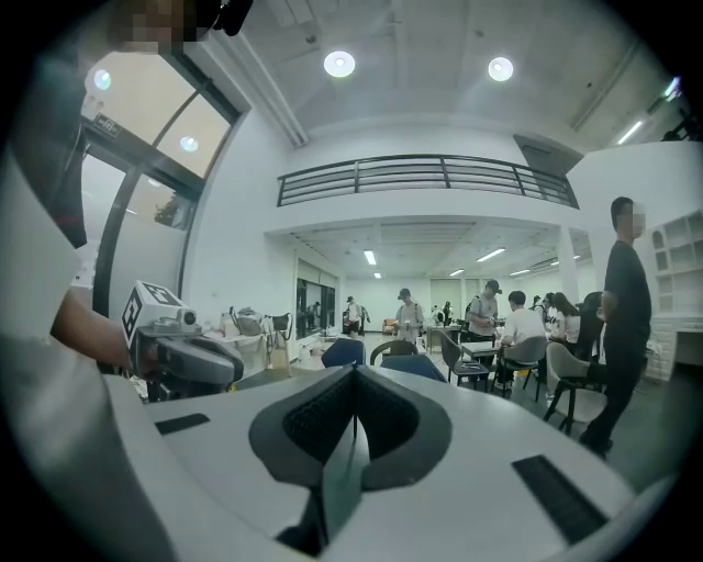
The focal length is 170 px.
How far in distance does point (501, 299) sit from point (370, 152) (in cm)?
778.0

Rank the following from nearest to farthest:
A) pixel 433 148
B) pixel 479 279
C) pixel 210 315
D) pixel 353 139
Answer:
1. pixel 210 315
2. pixel 433 148
3. pixel 353 139
4. pixel 479 279

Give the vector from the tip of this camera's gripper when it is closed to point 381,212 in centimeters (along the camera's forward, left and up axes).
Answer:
(242.3, -45.1, 122.1)

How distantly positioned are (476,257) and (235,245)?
6.511m

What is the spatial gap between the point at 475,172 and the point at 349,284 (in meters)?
5.409

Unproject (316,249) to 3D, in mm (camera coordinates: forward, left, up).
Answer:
(4939, 1128, 1077)

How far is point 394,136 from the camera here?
2930 mm

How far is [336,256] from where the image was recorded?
5.466m

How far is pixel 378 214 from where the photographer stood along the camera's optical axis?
2.537m

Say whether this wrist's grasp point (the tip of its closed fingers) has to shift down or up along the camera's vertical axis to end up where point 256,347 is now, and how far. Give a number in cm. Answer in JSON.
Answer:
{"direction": "down", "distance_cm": 92.4}

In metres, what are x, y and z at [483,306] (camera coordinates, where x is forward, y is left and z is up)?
(2.404, -2.202, -0.368)

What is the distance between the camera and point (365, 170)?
2871mm

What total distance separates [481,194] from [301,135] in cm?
420.2

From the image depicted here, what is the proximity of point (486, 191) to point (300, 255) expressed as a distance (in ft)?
14.242

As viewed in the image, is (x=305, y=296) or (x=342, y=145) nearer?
(x=342, y=145)

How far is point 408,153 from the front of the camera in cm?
281.7

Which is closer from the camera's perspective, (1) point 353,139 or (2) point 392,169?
(2) point 392,169

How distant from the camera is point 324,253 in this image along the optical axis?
5.204m

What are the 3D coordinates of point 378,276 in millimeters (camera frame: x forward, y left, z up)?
(6382, -942, 348)

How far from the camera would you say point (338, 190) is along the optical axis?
2950 mm

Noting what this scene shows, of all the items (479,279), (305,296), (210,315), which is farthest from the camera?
(479,279)

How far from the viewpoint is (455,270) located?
19.832 feet

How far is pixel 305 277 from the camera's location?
5.029 m

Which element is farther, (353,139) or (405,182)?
(353,139)

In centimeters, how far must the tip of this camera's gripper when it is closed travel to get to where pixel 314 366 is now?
379.4

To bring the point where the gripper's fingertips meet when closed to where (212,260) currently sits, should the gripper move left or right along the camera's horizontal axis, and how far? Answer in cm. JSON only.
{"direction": "left", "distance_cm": 201.6}

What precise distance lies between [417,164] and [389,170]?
58.0 centimetres
